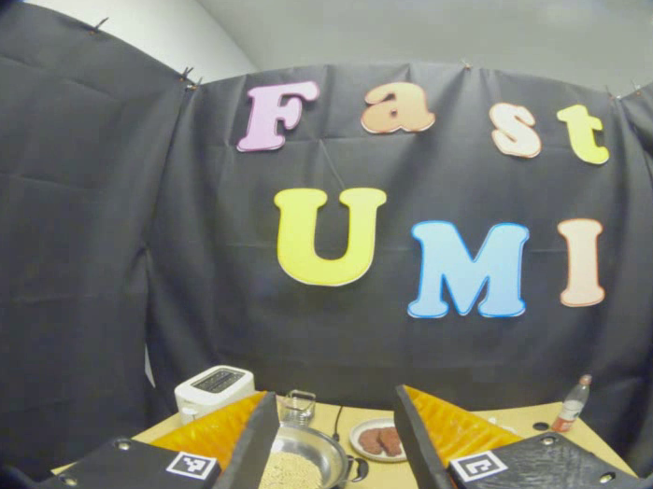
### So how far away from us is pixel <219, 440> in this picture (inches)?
I'd estimate 3.6 in.

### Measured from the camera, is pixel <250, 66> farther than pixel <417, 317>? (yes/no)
Yes.

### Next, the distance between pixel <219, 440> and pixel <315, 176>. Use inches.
~35.6 in

